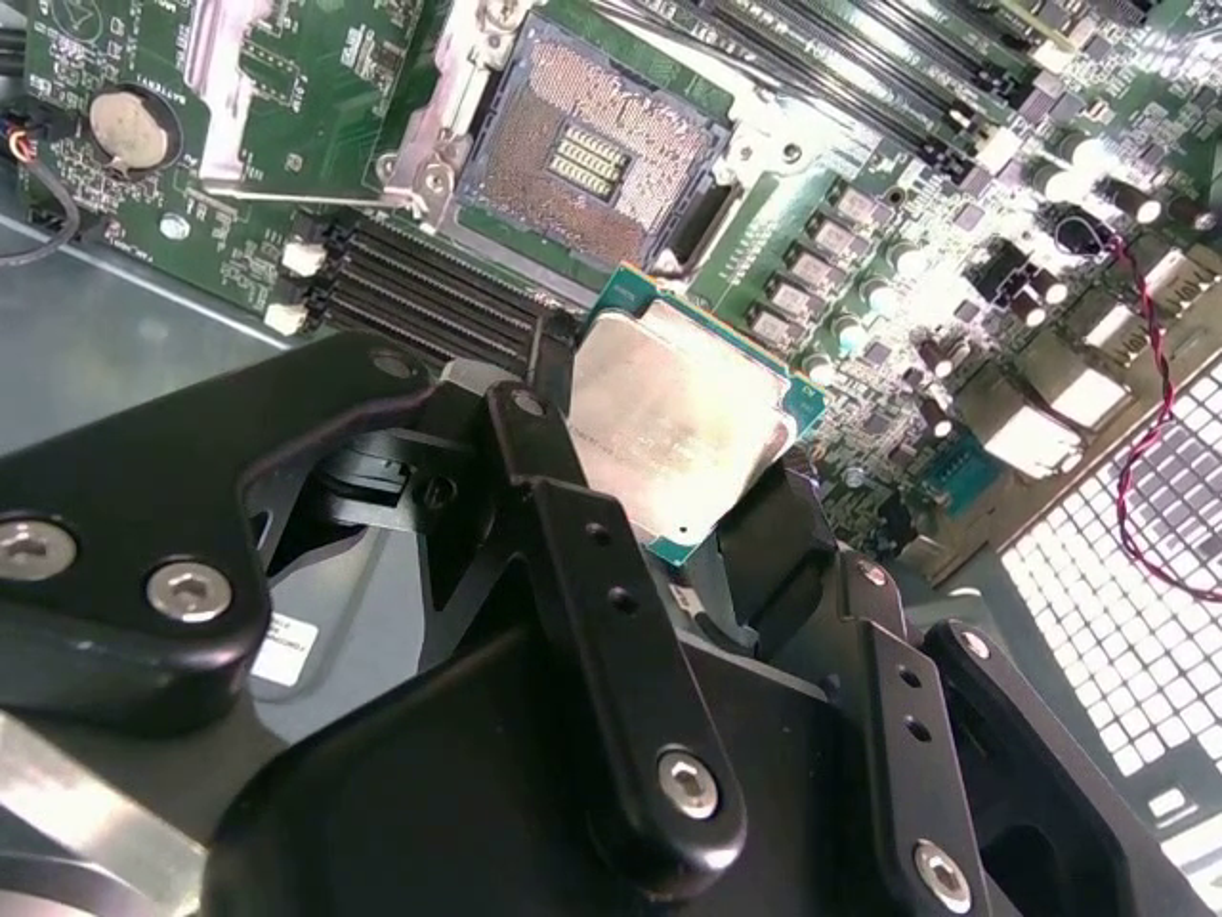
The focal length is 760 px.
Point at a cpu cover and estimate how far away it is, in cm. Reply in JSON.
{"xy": [235, 81], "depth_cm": 14.9}
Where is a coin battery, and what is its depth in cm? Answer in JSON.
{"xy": [126, 128], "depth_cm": 20.0}
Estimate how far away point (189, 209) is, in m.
0.218
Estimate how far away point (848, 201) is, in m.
0.204
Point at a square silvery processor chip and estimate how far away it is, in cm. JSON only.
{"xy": [673, 426], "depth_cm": 14.6}
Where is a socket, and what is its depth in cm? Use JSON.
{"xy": [575, 161], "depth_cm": 20.4}
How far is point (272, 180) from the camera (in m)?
0.212
